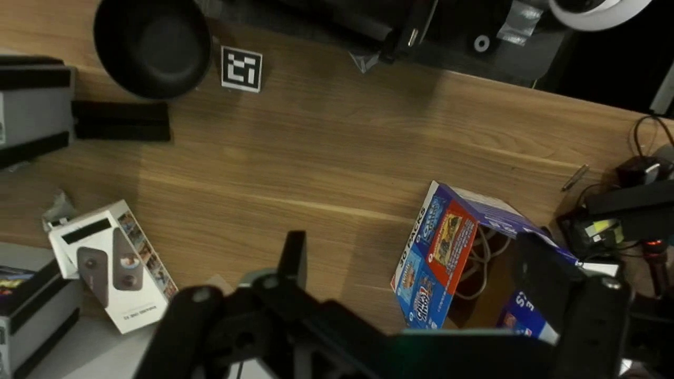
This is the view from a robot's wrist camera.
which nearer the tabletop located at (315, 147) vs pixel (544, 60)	pixel (544, 60)
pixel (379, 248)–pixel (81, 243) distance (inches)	22
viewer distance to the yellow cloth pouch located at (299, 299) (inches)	not in the image
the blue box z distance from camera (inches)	25
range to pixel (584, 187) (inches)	30
